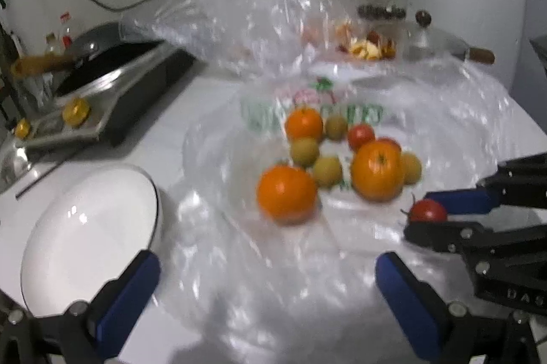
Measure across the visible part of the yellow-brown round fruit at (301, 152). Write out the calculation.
True size ≈ 2.7 cm
Endpoints: (290, 152), (319, 152)
Size in the image = 319 − 290 = 29 px
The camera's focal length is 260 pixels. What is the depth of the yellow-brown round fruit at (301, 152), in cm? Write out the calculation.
Distance from the camera = focal length × true size / size in the image = 260 × 2.7 / 29 = 24.2 cm
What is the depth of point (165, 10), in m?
0.429
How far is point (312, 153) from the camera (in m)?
0.234
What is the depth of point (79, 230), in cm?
22.0
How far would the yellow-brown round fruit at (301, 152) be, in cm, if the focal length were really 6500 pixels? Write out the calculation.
Distance from the camera = focal length × true size / size in the image = 6500 × 2.7 / 29 = 605.2 cm
